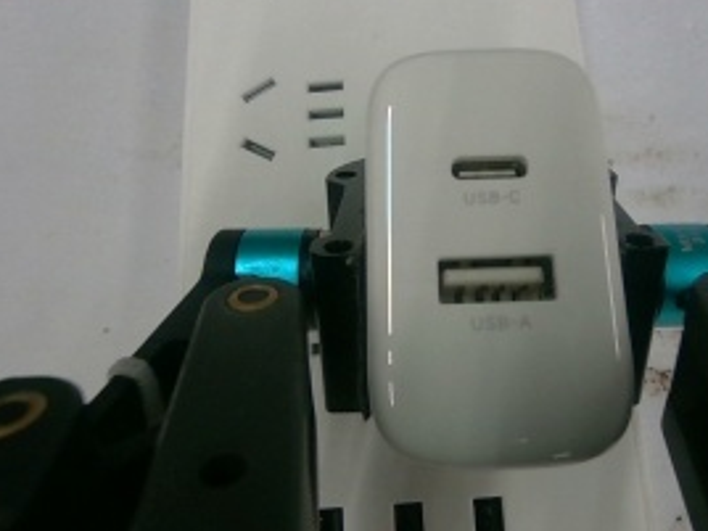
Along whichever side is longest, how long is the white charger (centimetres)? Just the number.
5.8
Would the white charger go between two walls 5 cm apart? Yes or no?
Yes.
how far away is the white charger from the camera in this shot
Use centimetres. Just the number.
7.5
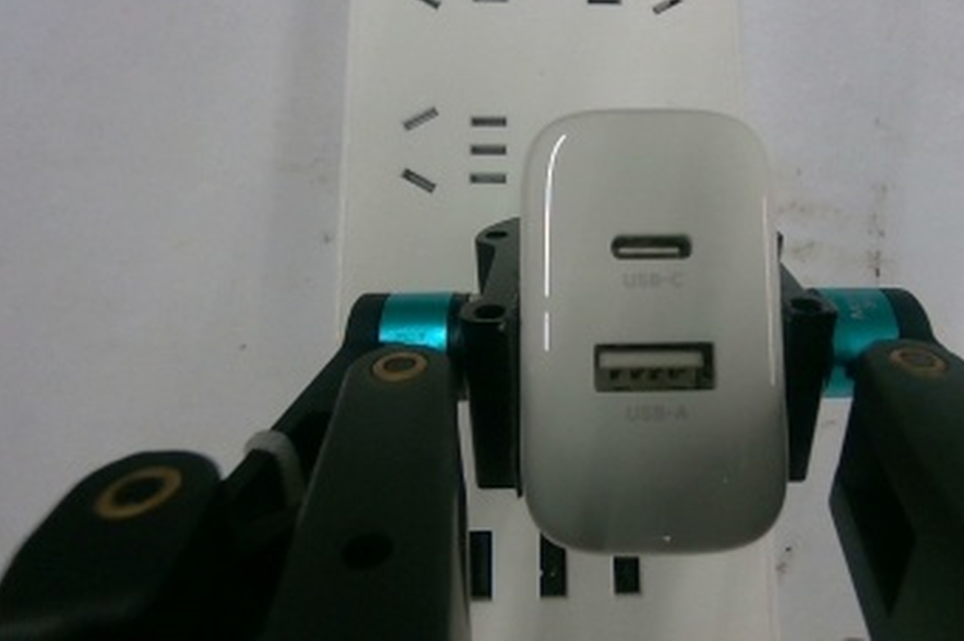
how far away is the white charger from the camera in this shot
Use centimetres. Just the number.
8.1
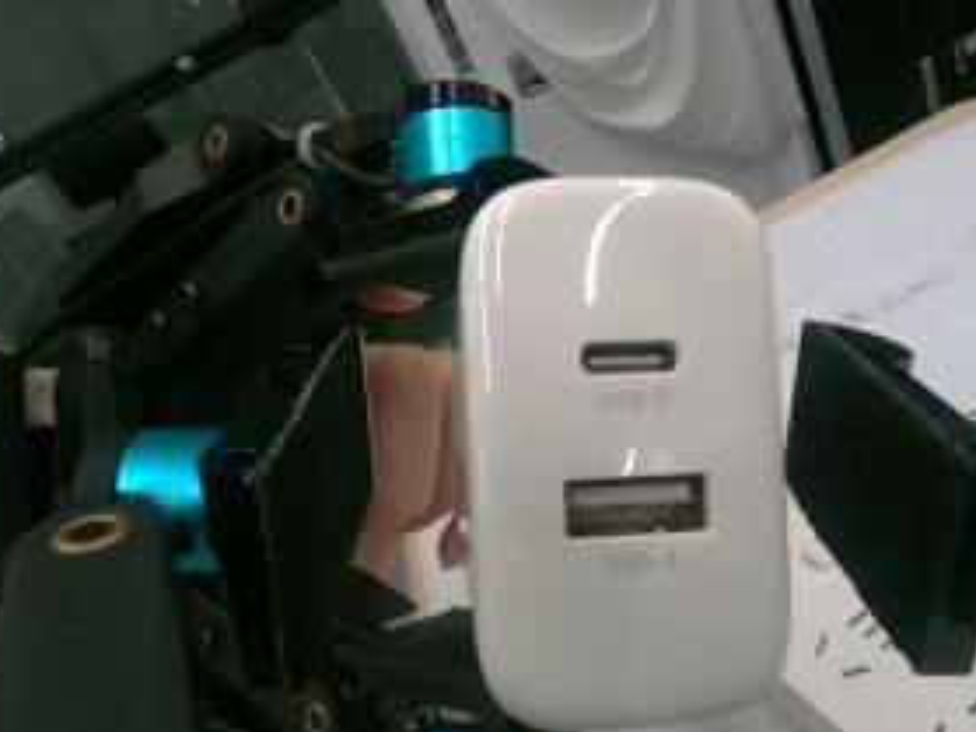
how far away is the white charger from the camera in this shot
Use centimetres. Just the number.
6.8
